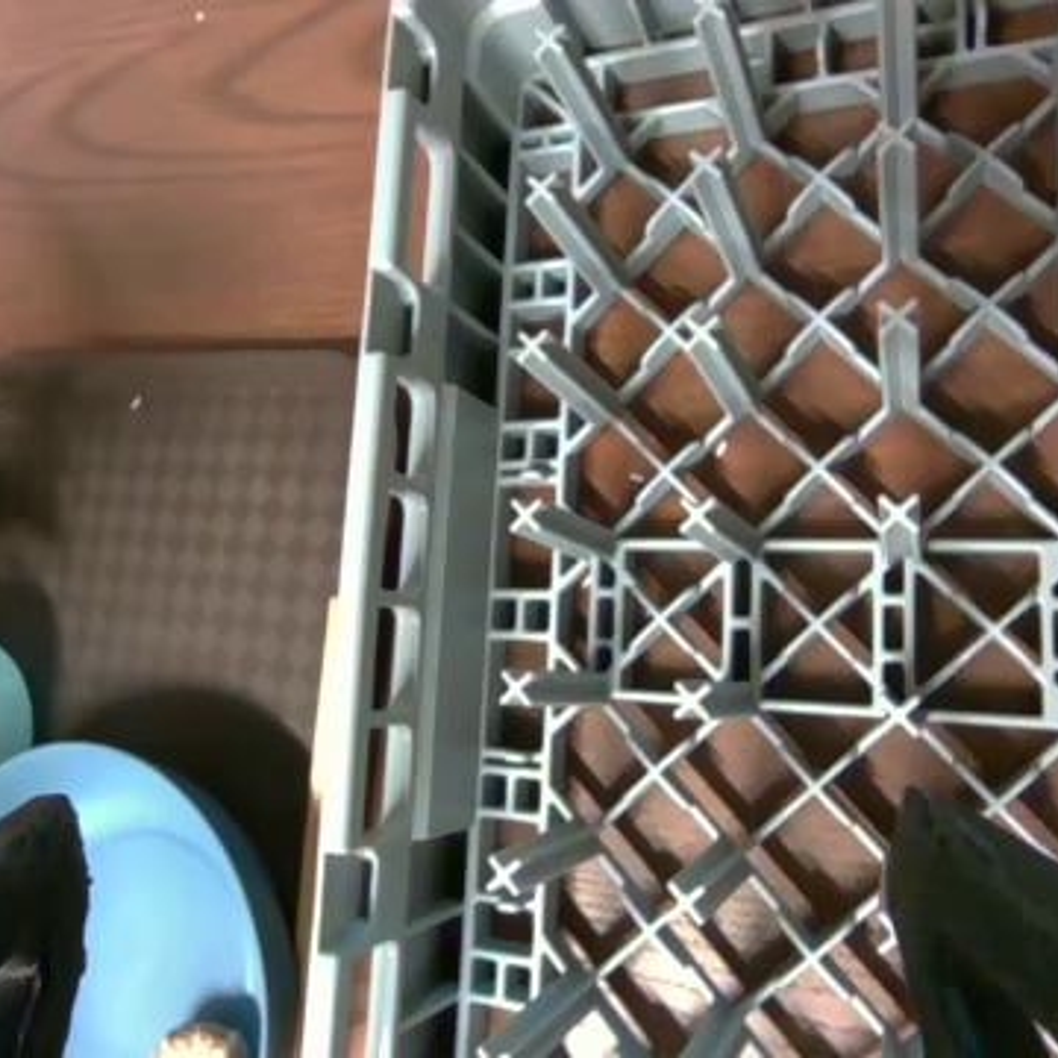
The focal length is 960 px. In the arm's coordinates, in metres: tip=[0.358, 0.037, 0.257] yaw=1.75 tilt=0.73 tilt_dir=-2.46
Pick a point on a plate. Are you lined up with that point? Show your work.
Plate: pixel (189, 938)
Spot straight below the gripper: (797, 764)
Offset right in the picture ≈ -0.260 m
Offset up in the picture ≈ -0.080 m
Picture right, in the arm's axes = (cos(yaw), sin(yaw)) = (cos(1.75), sin(1.75)) = (-0.178, 0.984)
Picture up, in the arm's axes = (-sin(yaw), cos(yaw)) = (-0.984, -0.178)
Move = offset right * picture right + offset up * picture up = -0.260 * (-0.178, 0.984) + (-0.080) * (-0.984, -0.178) = (0.125, -0.242) m
New position = tip + move = (0.358, 0.037) + (0.125, -0.242) = (0.483, -0.205) m
Length of the move = sqrt(0.125^2 + (-0.242)^2) = 0.272 m
Lined up (within 0.02 m)? 0.272 >= 0.02, so no
